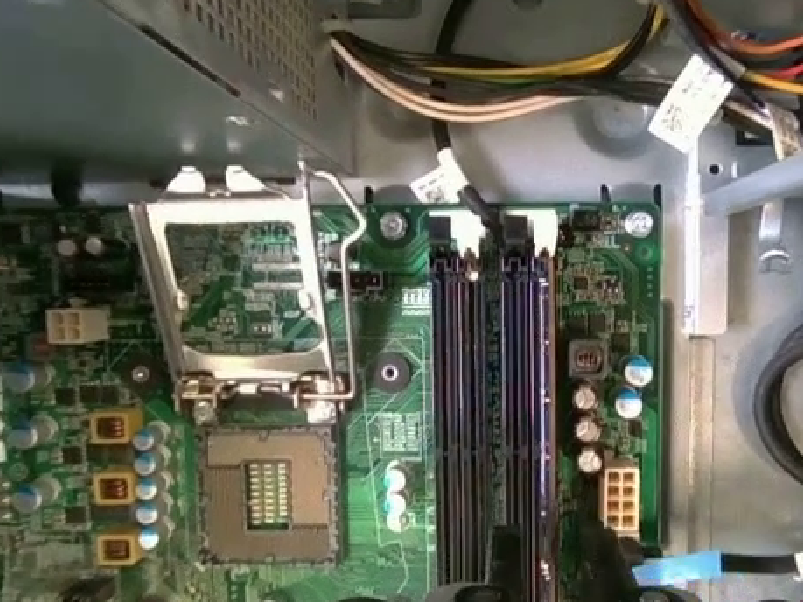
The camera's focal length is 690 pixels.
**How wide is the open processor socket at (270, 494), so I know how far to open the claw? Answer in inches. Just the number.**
1.6

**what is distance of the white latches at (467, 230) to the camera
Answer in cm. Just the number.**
18.8

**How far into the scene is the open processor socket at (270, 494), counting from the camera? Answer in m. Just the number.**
0.209

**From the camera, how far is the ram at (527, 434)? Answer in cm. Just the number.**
20.3

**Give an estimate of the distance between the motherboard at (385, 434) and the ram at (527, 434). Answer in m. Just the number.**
0.043

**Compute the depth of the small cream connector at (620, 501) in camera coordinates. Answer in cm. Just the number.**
19.9

